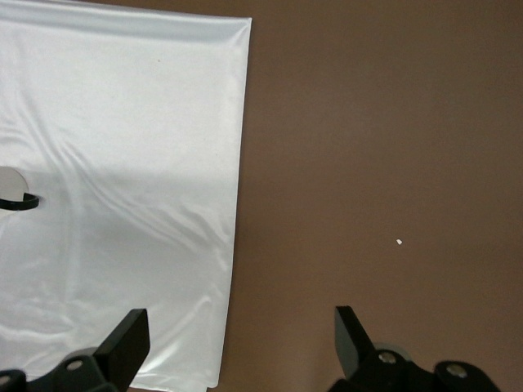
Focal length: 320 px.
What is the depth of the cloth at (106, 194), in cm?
57.1
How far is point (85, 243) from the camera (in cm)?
57.4
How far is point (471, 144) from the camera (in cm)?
54.5
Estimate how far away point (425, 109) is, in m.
0.536
